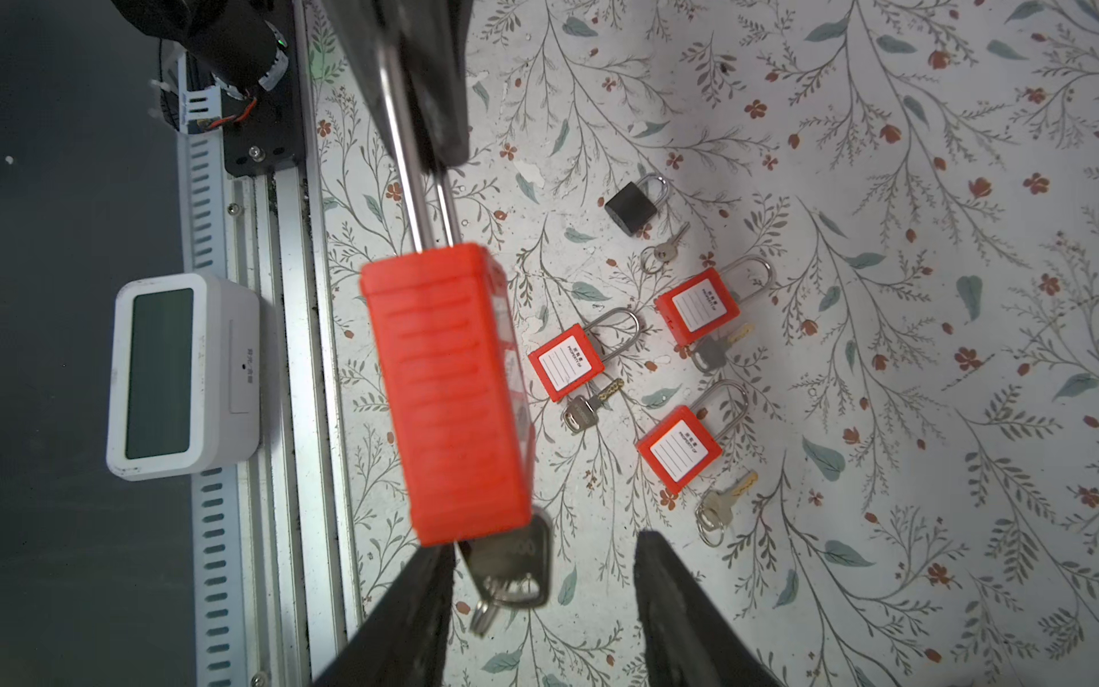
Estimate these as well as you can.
(1) For the key at <577, 416> to reach the small black padlock at <631, 208>, which vertical direction in the image does it need to move?
Solution: up
(2) To land on the small black padlock at <631, 208>, should the red padlock at <677, 447> move up or down on screen?
Solution: up
